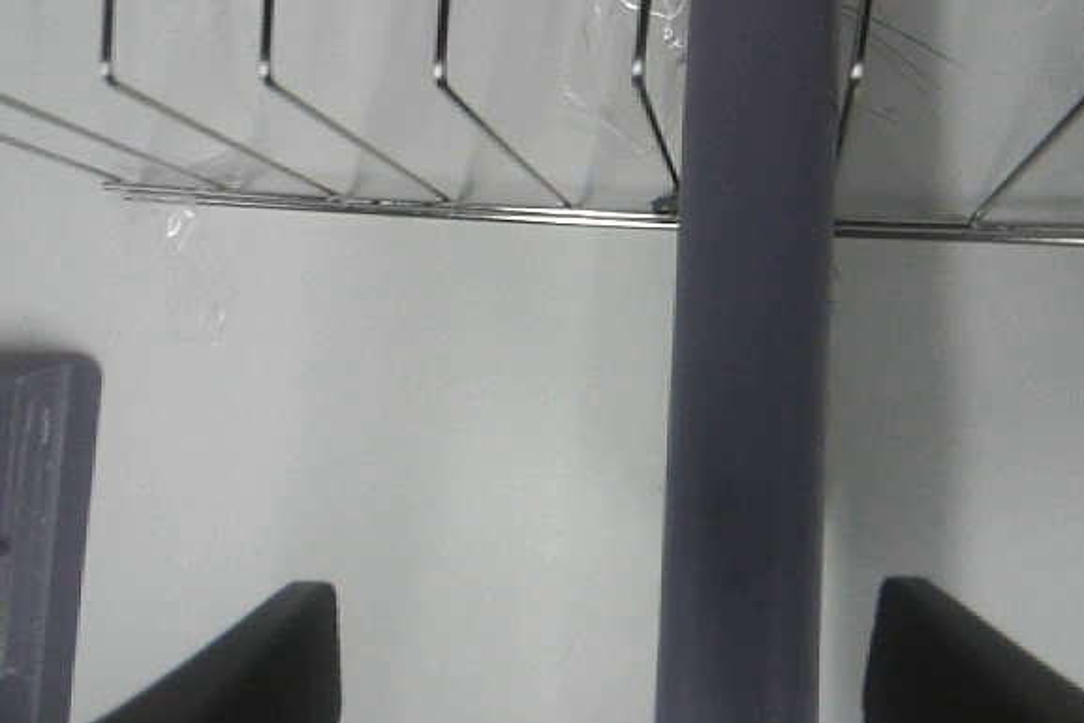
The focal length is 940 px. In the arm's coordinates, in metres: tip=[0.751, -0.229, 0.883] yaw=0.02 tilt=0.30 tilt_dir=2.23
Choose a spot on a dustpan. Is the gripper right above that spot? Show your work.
Dustpan: pixel (38, 530)
Where the gripper would land: (687, 447)
Error right in the image: about -0.222 m
Error up in the image: about -0.040 m
Image right, in the arm's axes = (cos(yaw), sin(yaw)) = (cos(0.02), sin(0.02)) = (1.000, 0.020)
Image up, in the arm's axes = (-sin(yaw), cos(yaw)) = (-0.020, 1.000)
Move = error right * image right + error up * image up = -0.222 * (1.000, 0.020) + (-0.040) * (-0.020, 1.000) = (-0.221, -0.044) m
New position = tip + move = (0.751, -0.229) + (-0.221, -0.044) = (0.530, -0.273) m
Length of the move = sqrt((-0.221)^2 + (-0.044)^2) = 0.225 m
Lined up (within 0.02 m)? 0.225 >= 0.02, so no
